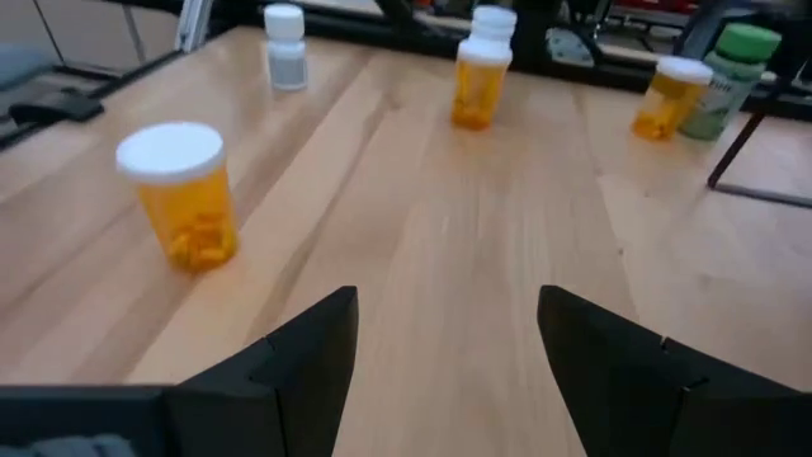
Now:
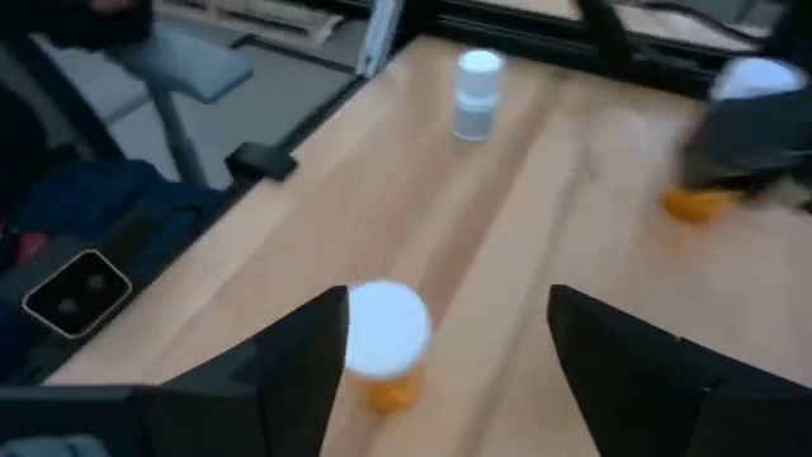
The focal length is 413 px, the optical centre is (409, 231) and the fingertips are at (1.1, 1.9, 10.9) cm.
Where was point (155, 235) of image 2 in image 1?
out of view
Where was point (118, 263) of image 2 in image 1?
out of view
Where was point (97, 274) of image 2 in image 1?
out of view
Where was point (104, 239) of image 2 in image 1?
out of view
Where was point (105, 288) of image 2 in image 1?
out of view
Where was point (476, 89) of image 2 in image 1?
[283, 35]
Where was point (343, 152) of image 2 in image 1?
[157, 100]
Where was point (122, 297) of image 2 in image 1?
out of view
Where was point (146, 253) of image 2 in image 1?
out of view
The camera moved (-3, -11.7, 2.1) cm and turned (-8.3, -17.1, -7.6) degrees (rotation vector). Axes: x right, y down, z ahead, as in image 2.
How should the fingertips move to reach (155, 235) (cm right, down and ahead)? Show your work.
In image 1: out of view, so can't triangulate
Depth ~ 27.9 cm
Right of the camera = (x - centre x) * depth / focal length = (155 - 409) * 27.9 / 413 = -17.2 cm
Down from the camera = (y - centre y) * depth / focal length = (235 - 231) * 27.9 / 413 = 0.3 cm
From the fingertips = (right, down, depth) - fingertips = (-17.2, 0.3, 27.9) - (1.1, 1.9, 10.9) = (-18.3, -1.6, 17.0) cm
Between the fingers? no
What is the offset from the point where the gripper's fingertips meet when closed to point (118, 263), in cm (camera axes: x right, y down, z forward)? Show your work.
In image 1: out of view, so can't triangulate
Depth ~ 25.0 cm
Right of the camera ~ -17.8 cm
Down from the camera ~ 2.0 cm
From the fingertips = (right, down, depth) - fingertips = (-17.8, 2.0, 25.0) - (1.1, 1.9, 10.9) = (-18.9, 0.1, 14.1) cm
Between the fingers? no
